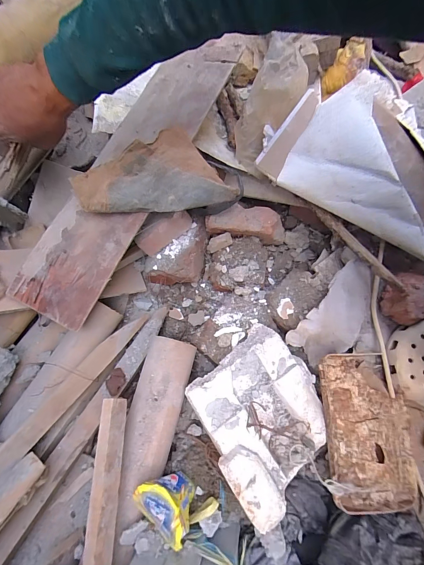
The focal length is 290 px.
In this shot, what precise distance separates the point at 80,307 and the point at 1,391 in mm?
155

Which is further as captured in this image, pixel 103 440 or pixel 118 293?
pixel 118 293

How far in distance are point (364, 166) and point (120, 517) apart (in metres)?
0.568

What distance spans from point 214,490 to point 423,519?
0.284 metres

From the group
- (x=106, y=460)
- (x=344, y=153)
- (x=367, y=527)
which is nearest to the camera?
(x=106, y=460)

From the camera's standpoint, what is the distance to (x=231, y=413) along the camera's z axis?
38.0 cm

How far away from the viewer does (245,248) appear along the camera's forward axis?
504 mm

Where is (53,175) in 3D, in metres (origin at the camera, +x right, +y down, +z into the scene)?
(-0.285, -0.193, 0.510)

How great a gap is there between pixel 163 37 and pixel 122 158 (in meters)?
0.160

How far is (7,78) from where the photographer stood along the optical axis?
1.026 ft

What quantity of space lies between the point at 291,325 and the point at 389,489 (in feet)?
0.801

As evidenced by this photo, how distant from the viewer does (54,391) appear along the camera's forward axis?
1.332 feet

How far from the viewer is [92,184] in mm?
401

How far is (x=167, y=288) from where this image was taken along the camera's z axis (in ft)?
1.760

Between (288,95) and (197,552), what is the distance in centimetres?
65.4

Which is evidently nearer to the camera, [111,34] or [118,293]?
[111,34]

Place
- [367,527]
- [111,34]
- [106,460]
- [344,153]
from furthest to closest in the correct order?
[344,153]
[367,527]
[106,460]
[111,34]

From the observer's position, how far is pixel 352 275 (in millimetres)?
471

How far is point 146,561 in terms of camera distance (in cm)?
32.7

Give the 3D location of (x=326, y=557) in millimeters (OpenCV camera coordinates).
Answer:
(125, 302, 331)

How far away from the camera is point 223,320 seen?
46.6cm

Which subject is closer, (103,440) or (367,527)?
(103,440)

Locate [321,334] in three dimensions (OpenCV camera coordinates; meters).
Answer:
(0.171, 0.080, 0.464)
